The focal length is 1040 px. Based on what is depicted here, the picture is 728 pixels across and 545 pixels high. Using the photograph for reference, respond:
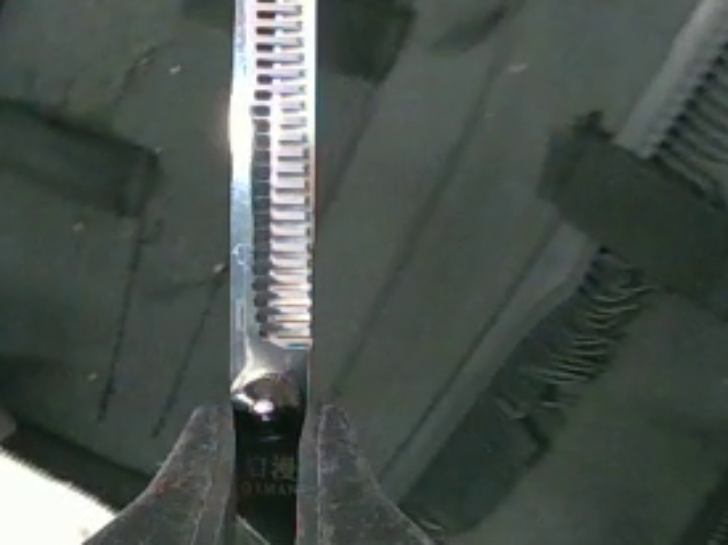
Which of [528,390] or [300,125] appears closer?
[300,125]

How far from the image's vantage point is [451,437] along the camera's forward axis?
0.22 meters

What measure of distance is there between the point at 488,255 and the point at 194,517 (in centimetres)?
12.0

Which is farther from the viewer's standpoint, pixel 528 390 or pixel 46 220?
pixel 46 220

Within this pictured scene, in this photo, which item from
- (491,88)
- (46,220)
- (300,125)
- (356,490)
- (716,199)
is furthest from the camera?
(46,220)

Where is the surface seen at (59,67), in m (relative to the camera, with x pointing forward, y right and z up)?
(0.244, -0.072, 0.049)

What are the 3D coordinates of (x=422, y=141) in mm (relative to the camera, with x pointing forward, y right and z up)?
(212, 12, 27)

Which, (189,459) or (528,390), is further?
(528,390)

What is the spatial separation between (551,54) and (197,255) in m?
0.10

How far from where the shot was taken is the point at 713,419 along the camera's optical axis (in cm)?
18.1

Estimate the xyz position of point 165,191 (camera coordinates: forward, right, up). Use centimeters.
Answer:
(24.1, -4.6, 1.9)

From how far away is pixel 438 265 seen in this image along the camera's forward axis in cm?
21.4

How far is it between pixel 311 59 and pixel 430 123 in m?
0.07

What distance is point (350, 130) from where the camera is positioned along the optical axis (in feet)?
0.72

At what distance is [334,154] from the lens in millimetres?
224

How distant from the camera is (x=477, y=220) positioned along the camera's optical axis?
208mm

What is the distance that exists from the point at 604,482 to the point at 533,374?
0.080ft

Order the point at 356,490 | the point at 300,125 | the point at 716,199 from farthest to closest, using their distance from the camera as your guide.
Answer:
the point at 716,199
the point at 300,125
the point at 356,490

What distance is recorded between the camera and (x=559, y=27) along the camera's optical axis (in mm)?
193

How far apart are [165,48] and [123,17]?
0.044ft

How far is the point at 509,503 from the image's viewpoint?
0.692 feet

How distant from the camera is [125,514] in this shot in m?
0.10
